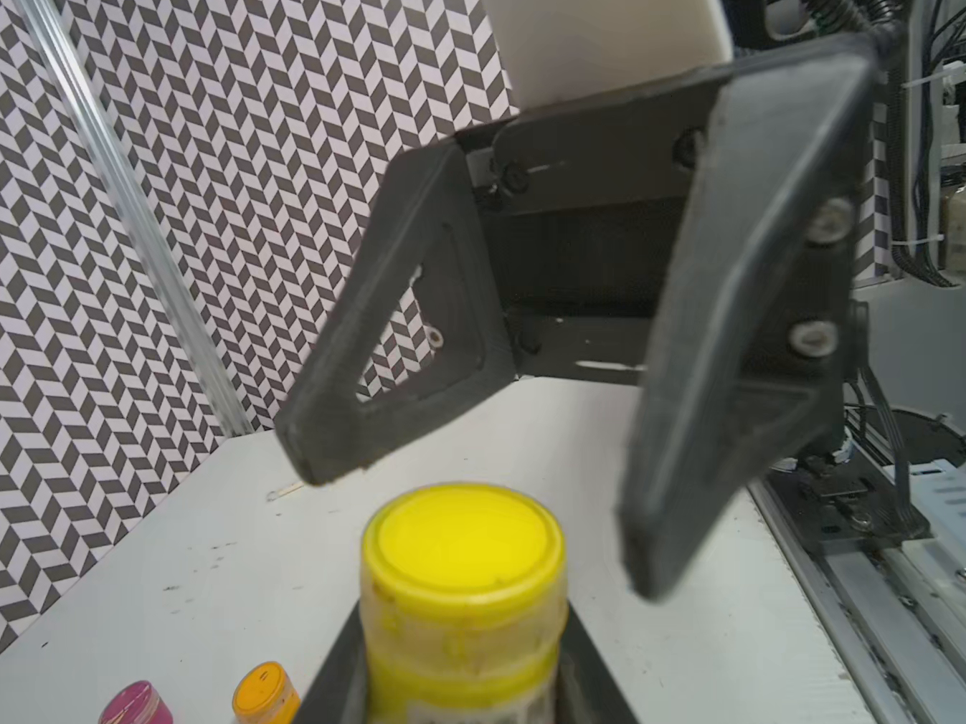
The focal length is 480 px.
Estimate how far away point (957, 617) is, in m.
0.250
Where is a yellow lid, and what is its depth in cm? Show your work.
Position in the image: (465, 543)
Opposite edges: (363, 555), (564, 544)
Size in pixels = √((564 - 363)² + (555 - 544)²) = 201 px
Actual size ≈ 3.0 cm
Distance = focal length · actual size / size in pixels = 480 · 3.0 / 201 = 7.2 cm
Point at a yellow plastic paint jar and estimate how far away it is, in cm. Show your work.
Position in the image: (465, 585)
Opposite edges: (360, 608), (566, 608)
Size in pixels = 566 - 360 = 206 px
Actual size ≈ 3.0 cm
Distance = focal length · actual size / size in pixels = 480 · 3.0 / 206 = 7.0 cm
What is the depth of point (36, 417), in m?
0.563
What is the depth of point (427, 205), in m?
0.108
